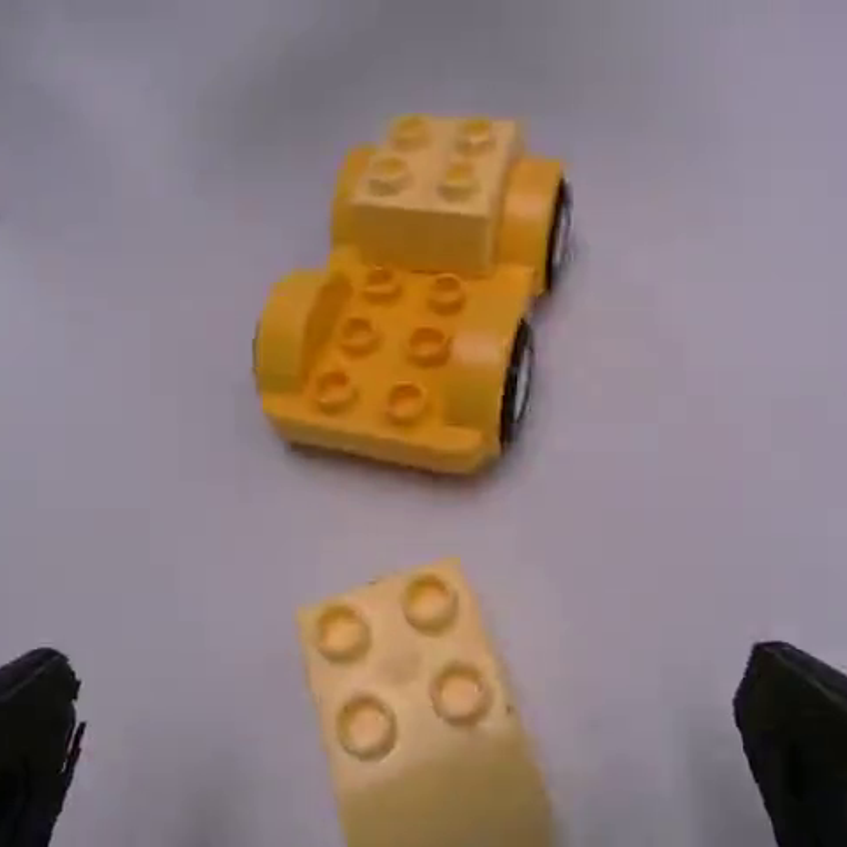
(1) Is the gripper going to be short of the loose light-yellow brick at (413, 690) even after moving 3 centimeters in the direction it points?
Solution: No.
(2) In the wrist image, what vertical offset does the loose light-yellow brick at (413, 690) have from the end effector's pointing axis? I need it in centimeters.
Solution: A correction of 1.5 centimeters down.
